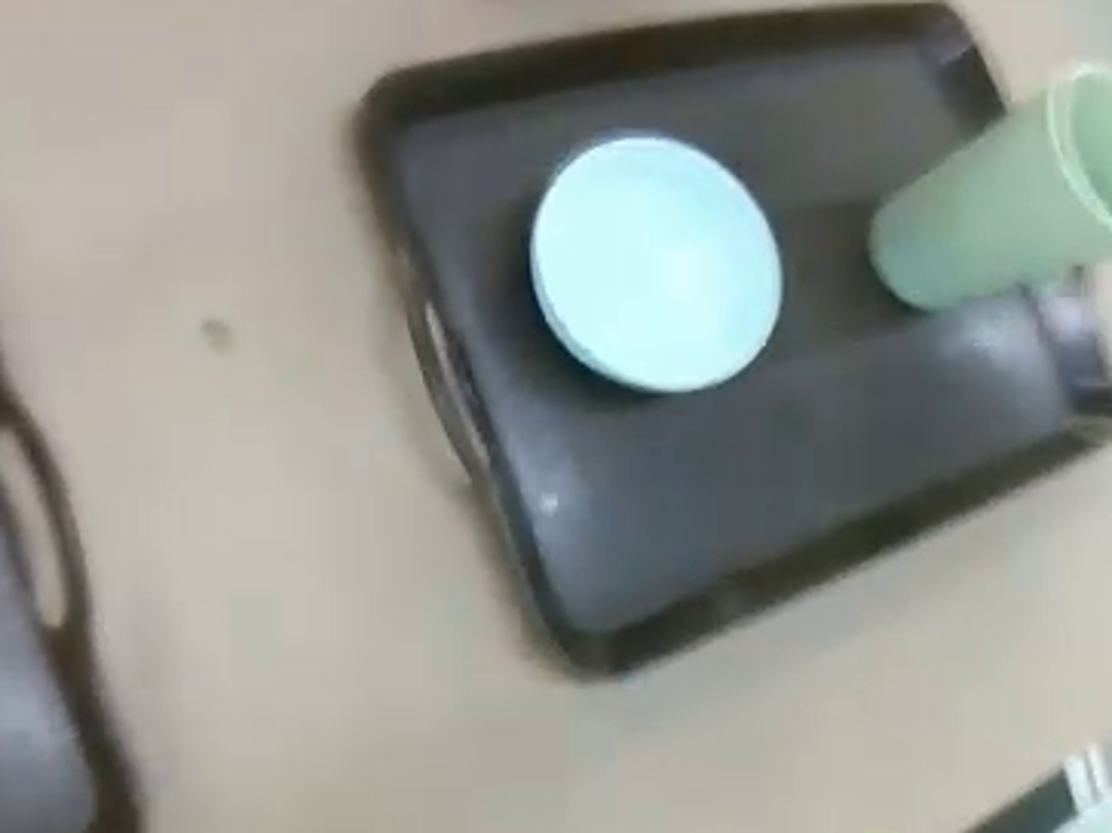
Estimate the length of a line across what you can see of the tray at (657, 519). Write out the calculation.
Real span ~ 29.1 cm
Opposite edges: (622, 33), (855, 563)
Span in pixels = sqrt((855 - 622)**2 + (563 - 33)**2) = 579 px
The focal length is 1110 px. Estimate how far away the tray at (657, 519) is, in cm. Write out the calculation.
Depth = focal length * real span / span in pixels = 1110 * 29.1 / 579 = 55.8 cm
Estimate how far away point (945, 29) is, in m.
0.608
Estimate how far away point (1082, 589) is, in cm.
62.3
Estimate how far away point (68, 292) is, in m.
0.430
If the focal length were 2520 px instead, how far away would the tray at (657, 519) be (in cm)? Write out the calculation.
Depth = focal length * real span / span in pixels = 2520 * 29.1 / 579 = 126.7 cm
